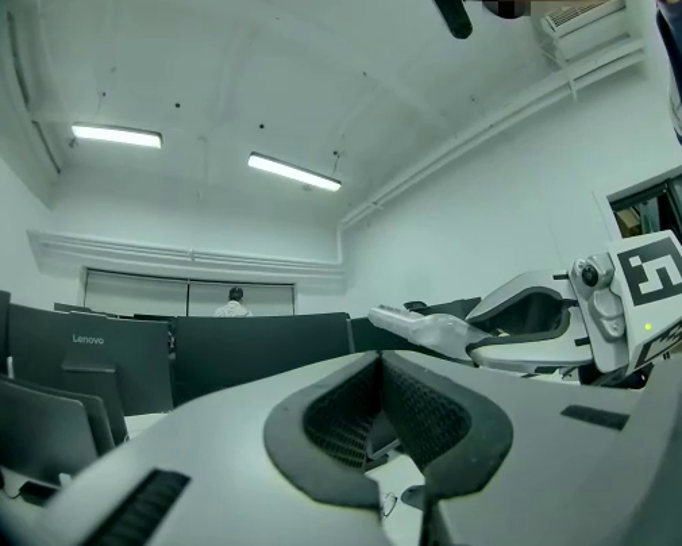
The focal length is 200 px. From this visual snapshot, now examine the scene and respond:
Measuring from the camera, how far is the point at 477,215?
77.78 inches

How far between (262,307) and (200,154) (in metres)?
2.615

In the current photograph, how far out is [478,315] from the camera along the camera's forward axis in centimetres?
15.0

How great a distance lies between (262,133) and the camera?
2.294m

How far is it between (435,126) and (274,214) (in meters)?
2.930

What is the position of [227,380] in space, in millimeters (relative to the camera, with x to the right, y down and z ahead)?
(-391, 366, 633)

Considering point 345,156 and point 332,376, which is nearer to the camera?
point 332,376

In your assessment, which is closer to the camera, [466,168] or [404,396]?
[404,396]

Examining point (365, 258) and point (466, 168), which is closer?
point (466, 168)

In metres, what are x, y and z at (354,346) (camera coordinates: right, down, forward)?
(0.027, 0.160, 0.432)

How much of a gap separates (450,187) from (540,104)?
4.760ft

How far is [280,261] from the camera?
10.624 feet

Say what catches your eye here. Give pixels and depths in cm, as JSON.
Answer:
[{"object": "calculator", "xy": [415, 322], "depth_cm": 17.6}]

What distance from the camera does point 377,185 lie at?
10.904 feet

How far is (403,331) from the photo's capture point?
19.0 centimetres

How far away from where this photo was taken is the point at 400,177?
2592mm

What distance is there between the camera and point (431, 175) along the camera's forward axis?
8.259 feet

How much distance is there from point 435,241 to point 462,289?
0.741 m
